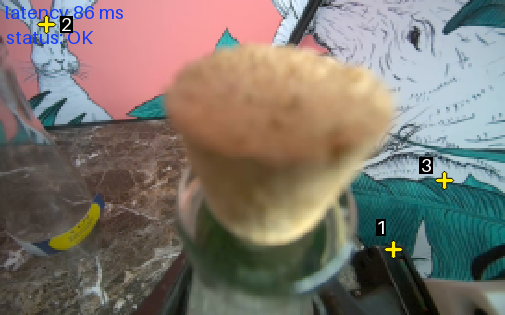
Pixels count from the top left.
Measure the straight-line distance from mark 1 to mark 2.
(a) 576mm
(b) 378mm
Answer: (a)
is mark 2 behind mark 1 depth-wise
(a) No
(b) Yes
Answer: (b)
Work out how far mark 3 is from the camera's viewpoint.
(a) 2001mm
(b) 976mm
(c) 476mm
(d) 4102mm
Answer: (c)
